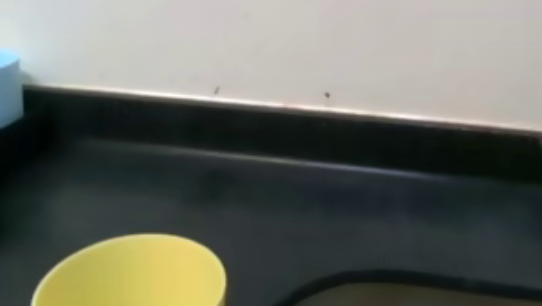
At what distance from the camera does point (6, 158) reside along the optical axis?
1.674 feet

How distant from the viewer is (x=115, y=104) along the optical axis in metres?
0.562

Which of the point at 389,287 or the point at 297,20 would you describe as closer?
the point at 389,287

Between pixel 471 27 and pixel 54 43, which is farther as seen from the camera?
pixel 54 43

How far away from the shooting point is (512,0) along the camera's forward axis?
17.65 inches

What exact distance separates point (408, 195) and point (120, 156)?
0.268 m

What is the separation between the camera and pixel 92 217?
46.6 cm

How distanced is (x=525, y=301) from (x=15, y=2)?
500mm

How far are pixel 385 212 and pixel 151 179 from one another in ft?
0.671

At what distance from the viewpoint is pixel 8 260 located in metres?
0.416

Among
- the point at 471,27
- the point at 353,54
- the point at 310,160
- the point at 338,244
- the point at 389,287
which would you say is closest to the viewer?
the point at 389,287

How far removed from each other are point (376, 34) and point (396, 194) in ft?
0.440

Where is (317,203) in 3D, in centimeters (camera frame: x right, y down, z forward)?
(3.9, 4.1, 47.8)

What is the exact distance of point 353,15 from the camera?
484mm

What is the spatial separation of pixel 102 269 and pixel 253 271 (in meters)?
0.142

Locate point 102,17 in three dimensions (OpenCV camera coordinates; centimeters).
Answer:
(-14.9, -12.2, 54.1)

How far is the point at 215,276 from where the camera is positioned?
26.0 cm

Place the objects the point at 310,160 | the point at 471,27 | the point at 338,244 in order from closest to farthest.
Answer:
the point at 338,244
the point at 471,27
the point at 310,160

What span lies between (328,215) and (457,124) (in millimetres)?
140

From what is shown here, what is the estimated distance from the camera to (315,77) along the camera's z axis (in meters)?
0.516

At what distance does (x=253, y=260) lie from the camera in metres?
0.409

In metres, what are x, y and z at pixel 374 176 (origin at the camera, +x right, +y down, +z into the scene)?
(0.093, 0.021, 0.517)

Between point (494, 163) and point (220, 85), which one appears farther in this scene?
point (220, 85)
